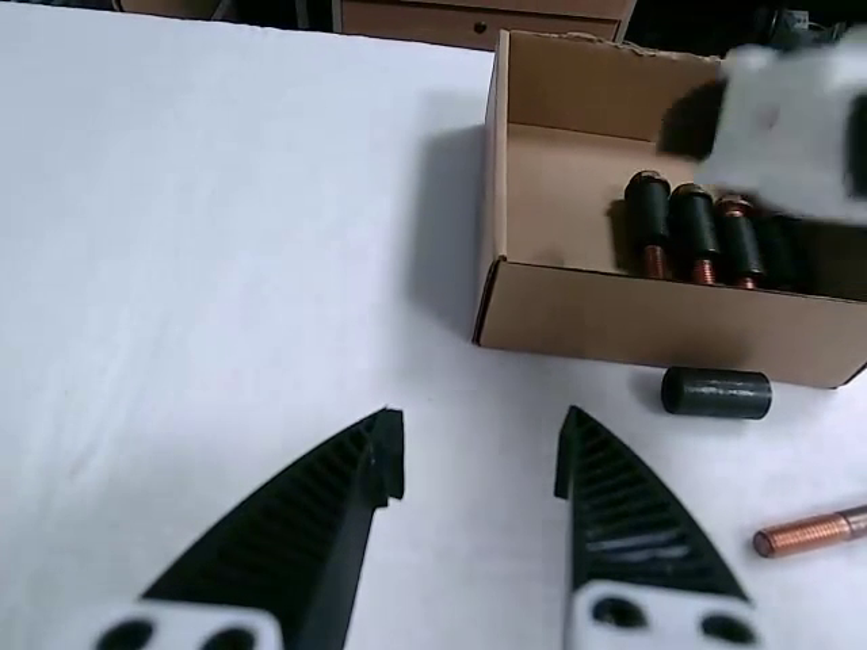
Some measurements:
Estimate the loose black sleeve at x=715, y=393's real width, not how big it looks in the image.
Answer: 1.8 cm
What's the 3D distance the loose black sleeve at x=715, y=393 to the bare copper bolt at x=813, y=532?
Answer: 5.5 cm
